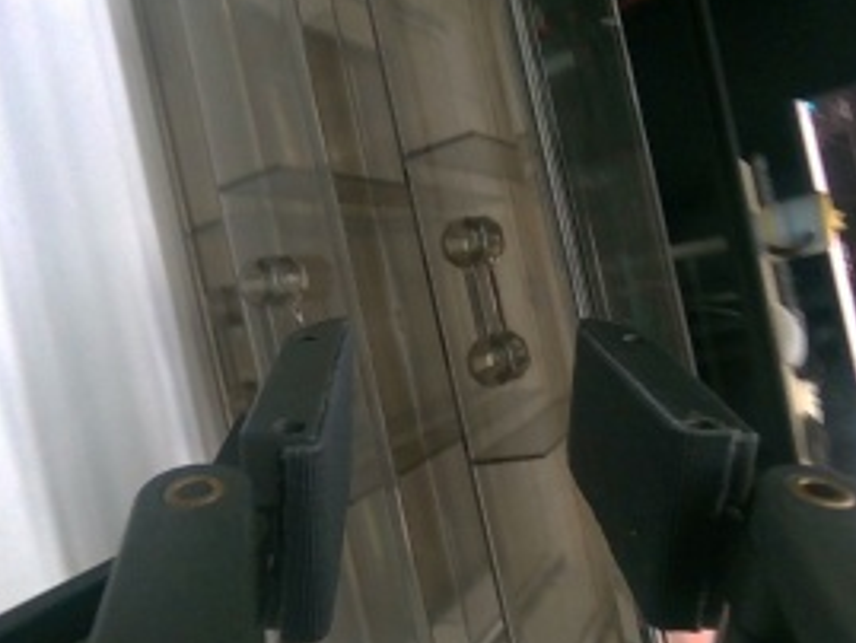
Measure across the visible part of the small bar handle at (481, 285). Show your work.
Physical span ≈ 3.7 cm
Edge pixels: (466, 216), (504, 384)
Apparent span = √((504 − 466)² + (384 − 216)²) = 172 px
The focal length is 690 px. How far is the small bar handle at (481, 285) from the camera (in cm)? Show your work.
Distance from the camera = focal length × physical span ÷ apparent span = 690 × 3.7 ÷ 172 = 14.8 cm
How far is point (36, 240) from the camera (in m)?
0.156
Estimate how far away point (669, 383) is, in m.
0.082
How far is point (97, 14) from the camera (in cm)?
18.1
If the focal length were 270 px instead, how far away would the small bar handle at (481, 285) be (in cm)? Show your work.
Distance from the camera = focal length × physical span ÷ apparent span = 270 × 3.7 ÷ 172 = 5.8 cm
